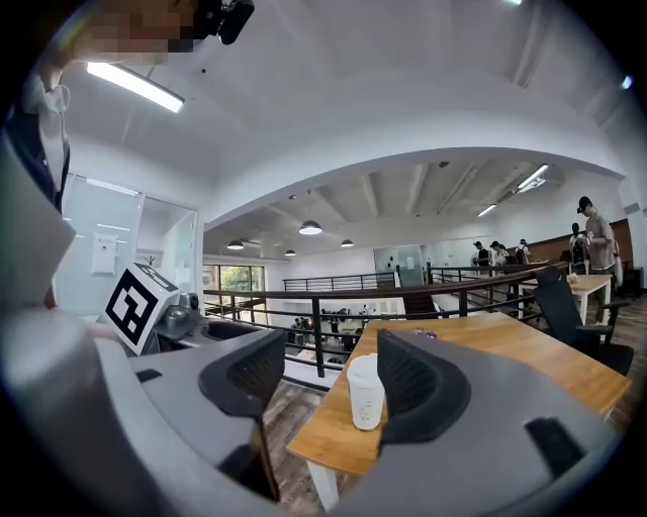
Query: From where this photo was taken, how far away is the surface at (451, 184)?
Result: 318.2 cm
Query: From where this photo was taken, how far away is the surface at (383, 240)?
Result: 538.7 cm
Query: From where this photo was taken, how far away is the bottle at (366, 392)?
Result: 23.5 cm
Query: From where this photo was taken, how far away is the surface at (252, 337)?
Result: 7.3 cm
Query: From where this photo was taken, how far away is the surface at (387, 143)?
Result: 116.7 cm
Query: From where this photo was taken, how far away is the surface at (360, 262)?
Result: 570.4 cm
